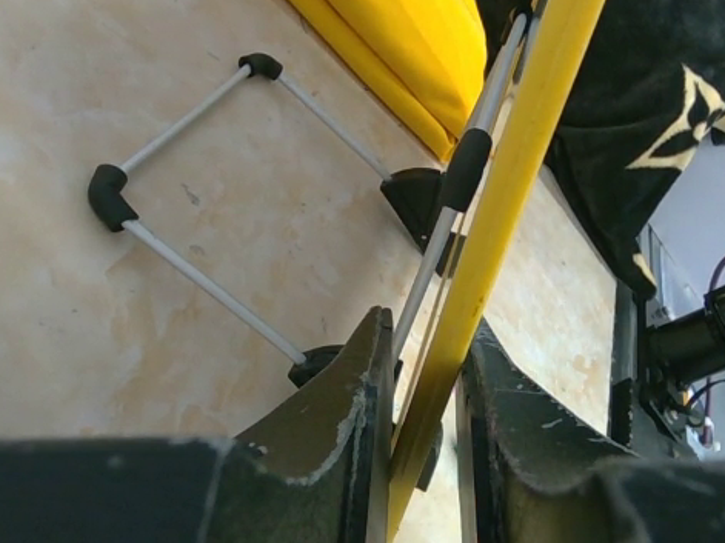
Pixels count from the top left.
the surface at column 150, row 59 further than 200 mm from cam yep
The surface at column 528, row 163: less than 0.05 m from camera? nope
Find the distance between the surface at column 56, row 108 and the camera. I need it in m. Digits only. 0.249
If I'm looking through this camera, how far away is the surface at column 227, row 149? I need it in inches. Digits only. 12.1
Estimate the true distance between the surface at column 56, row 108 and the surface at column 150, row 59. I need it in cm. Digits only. 6.2
